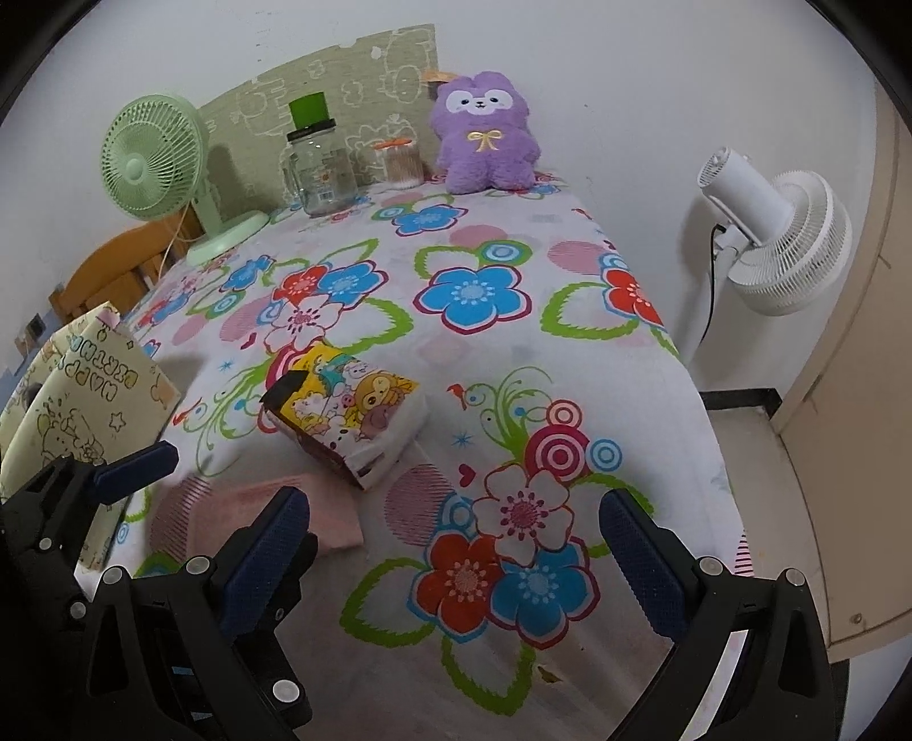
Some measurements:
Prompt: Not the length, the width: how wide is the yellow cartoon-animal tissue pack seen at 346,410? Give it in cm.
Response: 5.0 centimetres.

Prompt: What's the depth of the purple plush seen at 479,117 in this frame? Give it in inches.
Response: 13.8 inches.

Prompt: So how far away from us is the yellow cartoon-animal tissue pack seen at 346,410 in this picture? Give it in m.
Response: 0.150 metres.

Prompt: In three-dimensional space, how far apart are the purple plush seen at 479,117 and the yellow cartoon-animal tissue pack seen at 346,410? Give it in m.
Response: 0.420 metres.

